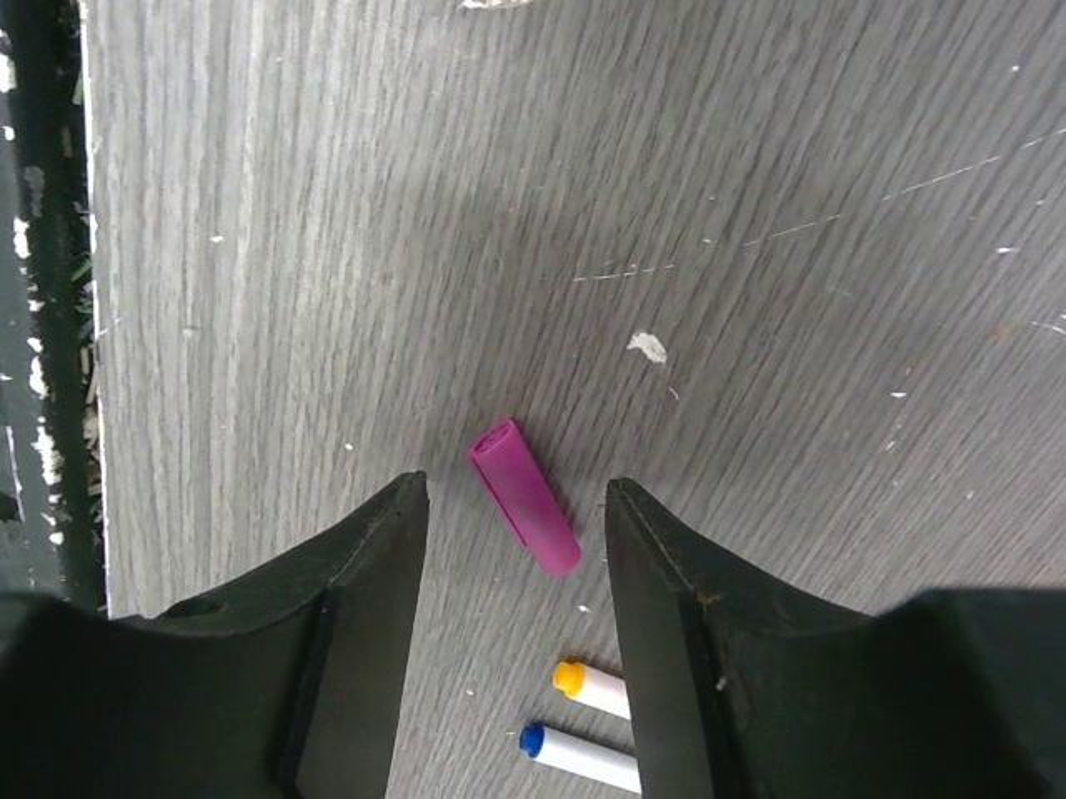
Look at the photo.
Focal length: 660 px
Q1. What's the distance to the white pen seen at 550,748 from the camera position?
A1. I'd estimate 7.8 in.

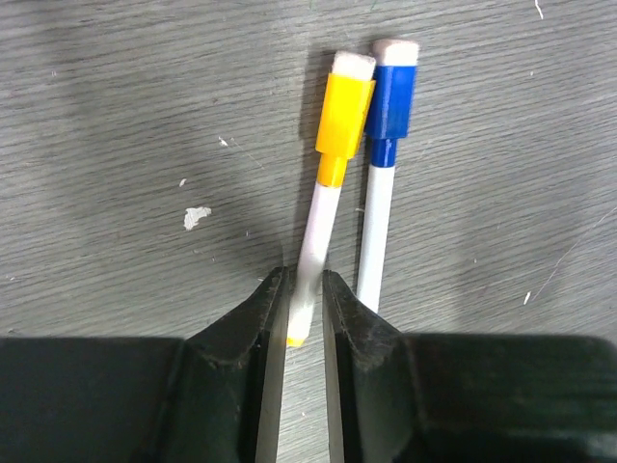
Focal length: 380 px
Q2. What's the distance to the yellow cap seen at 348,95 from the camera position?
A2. I'd estimate 4.5 in.

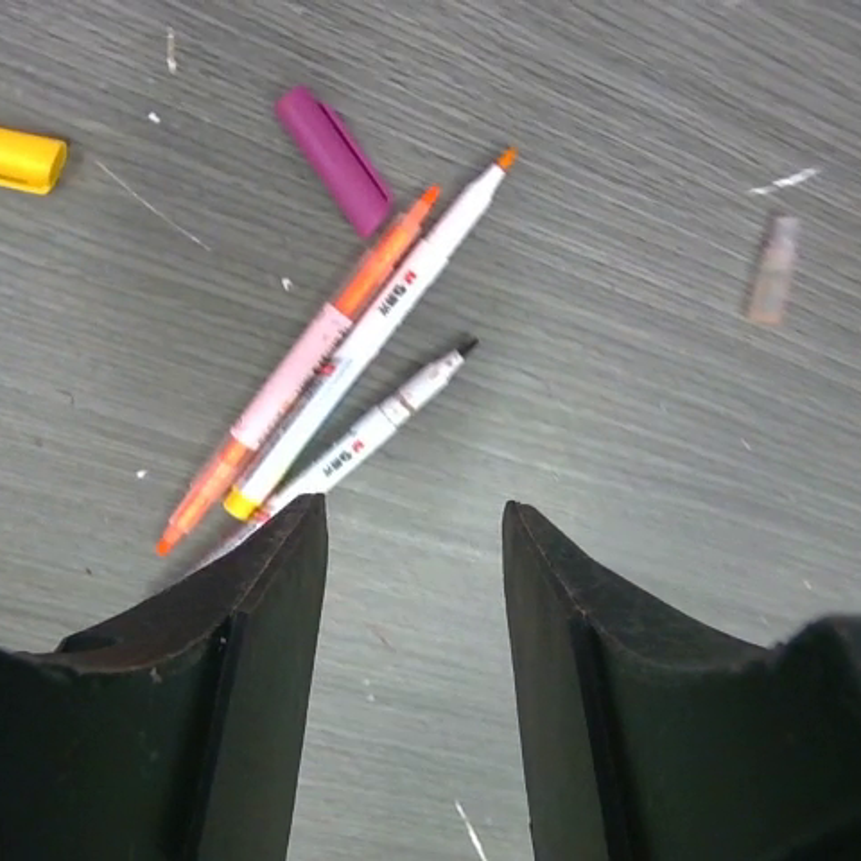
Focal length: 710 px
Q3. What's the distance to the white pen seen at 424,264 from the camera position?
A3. I'd estimate 7.9 in.

